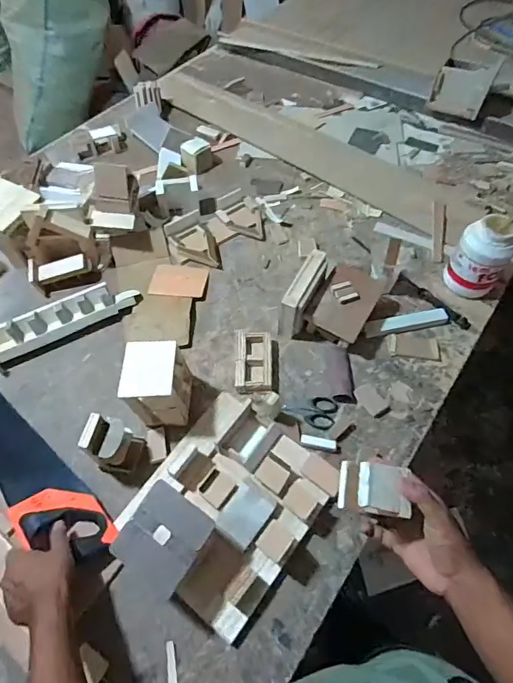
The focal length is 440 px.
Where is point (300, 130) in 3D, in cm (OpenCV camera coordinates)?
(12.6, -60.6, 122.3)

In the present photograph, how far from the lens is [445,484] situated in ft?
4.919

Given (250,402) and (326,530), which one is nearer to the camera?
(326,530)

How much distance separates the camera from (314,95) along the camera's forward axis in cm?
134.0

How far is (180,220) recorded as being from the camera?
0.998 metres

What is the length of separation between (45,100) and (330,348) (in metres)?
2.464

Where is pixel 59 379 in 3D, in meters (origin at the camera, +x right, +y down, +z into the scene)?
(-0.375, 0.070, 0.831)

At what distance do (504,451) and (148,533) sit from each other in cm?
135.2

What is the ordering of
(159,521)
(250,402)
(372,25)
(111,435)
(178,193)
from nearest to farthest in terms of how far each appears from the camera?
1. (159,521)
2. (111,435)
3. (250,402)
4. (178,193)
5. (372,25)

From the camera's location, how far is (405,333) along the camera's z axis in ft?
2.810

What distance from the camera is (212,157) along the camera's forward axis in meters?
1.130

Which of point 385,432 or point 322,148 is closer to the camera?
point 385,432

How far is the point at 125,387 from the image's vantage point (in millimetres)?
676

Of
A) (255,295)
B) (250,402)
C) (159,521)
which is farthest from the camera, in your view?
(255,295)

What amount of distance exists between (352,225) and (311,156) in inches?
10.88

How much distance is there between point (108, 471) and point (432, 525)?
0.496 m

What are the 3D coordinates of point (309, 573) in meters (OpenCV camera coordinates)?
(0.075, 0.331, 0.663)

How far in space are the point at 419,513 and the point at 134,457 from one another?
17.86 inches

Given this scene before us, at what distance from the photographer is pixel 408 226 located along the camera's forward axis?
1.009 metres

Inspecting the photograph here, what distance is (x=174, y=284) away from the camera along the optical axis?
3.064ft

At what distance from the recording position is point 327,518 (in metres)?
0.689

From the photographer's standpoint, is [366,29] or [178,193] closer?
[178,193]

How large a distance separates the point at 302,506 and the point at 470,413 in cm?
113.7
